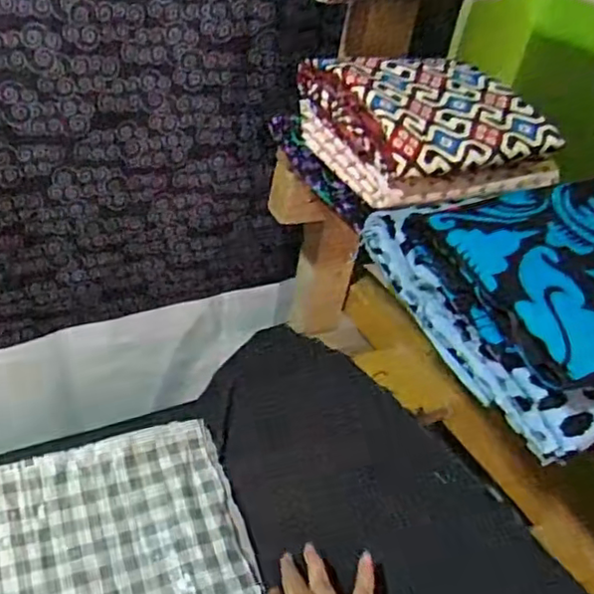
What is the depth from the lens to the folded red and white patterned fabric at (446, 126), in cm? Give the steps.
Edges: (316, 116), (545, 116)
Real span across the view ≈ 19.3 cm
Apparent span = 545 - 316 = 229 px
Focal length ≈ 630 px
Distance from the camera = focal length × real span / apparent span = 630 × 19.3 / 229 = 53.1 cm
